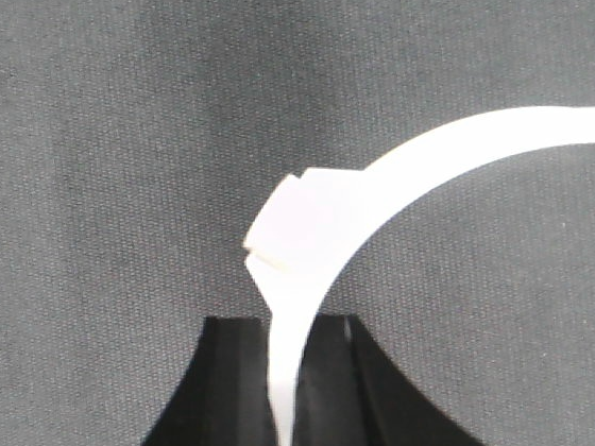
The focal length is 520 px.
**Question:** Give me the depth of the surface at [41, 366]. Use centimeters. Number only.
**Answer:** 23.2

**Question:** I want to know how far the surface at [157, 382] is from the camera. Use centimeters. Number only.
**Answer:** 23.0

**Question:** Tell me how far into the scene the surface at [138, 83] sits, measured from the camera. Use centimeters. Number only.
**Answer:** 22.5

